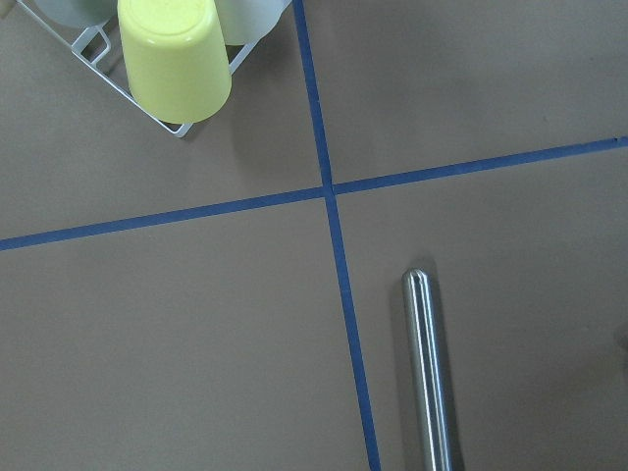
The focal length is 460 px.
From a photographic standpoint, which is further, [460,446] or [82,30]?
[82,30]

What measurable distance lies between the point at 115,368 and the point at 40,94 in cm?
26.6

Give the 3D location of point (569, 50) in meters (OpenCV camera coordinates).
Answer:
(0.234, -0.172, 0.416)

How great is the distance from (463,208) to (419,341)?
12.6 centimetres

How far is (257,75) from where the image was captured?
0.424 metres

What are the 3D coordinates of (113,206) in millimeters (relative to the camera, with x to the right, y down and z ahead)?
(-186, -29, 422)

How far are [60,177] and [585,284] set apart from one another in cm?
48.8

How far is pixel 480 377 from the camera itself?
1.323 ft

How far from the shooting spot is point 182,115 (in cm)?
32.8

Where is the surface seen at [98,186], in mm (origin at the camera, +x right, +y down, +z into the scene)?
(-200, -48, 423)

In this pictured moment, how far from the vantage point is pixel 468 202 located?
412mm

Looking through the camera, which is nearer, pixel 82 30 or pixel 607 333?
pixel 607 333

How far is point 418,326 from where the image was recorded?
39.2 centimetres

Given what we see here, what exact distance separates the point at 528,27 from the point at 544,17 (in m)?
0.018

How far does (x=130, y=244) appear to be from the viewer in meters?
0.420

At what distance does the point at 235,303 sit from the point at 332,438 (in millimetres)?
147

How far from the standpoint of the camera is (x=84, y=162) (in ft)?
1.394

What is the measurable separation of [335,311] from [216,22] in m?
0.251

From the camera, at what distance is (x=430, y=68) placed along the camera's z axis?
419 millimetres

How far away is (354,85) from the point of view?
421 millimetres
